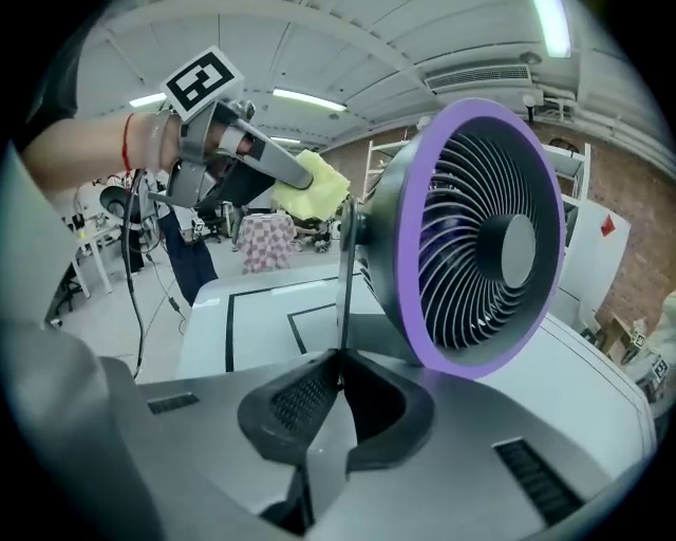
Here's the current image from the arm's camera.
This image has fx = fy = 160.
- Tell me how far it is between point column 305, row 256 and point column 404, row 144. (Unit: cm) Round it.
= 227
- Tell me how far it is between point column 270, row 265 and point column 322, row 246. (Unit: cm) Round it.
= 133
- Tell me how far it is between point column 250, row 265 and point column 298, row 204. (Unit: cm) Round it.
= 167
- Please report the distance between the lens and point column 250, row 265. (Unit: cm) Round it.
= 157
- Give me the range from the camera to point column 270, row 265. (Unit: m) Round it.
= 1.64
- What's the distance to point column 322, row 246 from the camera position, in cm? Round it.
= 284
